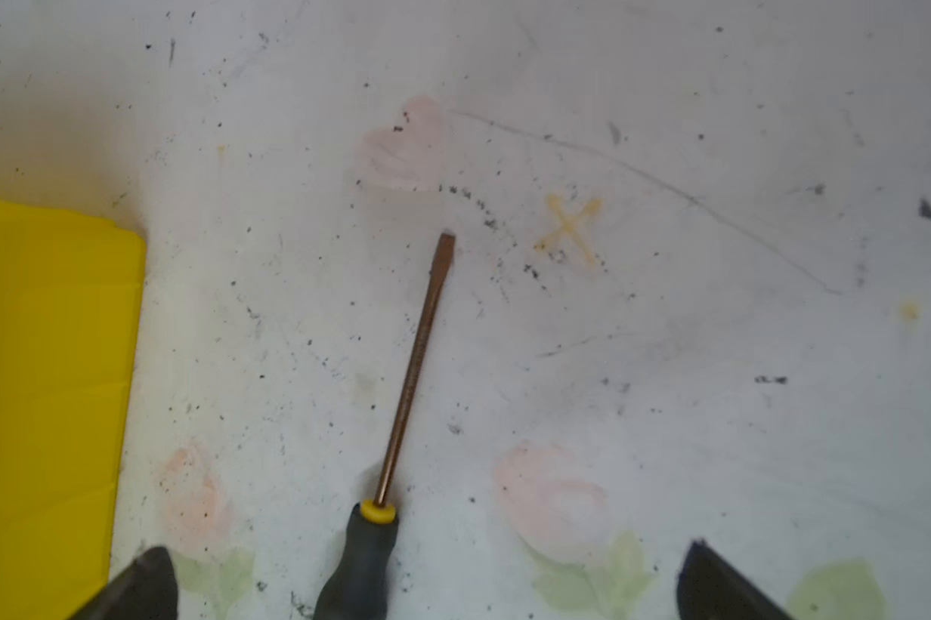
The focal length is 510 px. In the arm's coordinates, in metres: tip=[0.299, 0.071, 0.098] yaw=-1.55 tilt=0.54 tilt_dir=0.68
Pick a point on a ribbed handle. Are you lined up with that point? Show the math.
Ribbed handle: at (353, 598)
Going straight down, the gripper lands at: (519, 415)
Offset right in the image: about -0.054 m
Offset up in the image: about -0.062 m
Image right, in the arm's axes = (cos(yaw), sin(yaw)) = (cos(-1.55), sin(-1.55)) = (0.021, -1.000)
Image up, in the arm's axes = (-sin(yaw), cos(yaw)) = (1.000, 0.021)
Move = offset right * image right + offset up * image up = -0.054 * (0.021, -1.000) + (-0.062) * (1.000, 0.021) = (-0.063, 0.053) m
Target = tip + move = (0.299, 0.071) + (-0.063, 0.053) = (0.236, 0.124) m
Distance to move = sqrt((-0.063)^2 + 0.053^2) = 0.082 m
Lined up (within 0.02 m)? 0.082 >= 0.02, so no
